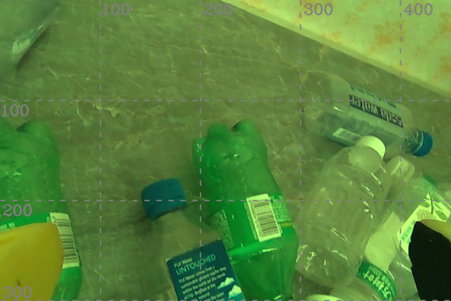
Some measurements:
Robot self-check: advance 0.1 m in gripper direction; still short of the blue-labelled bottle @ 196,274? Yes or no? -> no
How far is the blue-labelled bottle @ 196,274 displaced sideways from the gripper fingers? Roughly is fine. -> 0.02 m to the left
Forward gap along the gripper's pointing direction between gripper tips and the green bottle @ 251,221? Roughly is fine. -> 0.12 m
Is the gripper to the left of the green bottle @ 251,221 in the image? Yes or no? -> yes
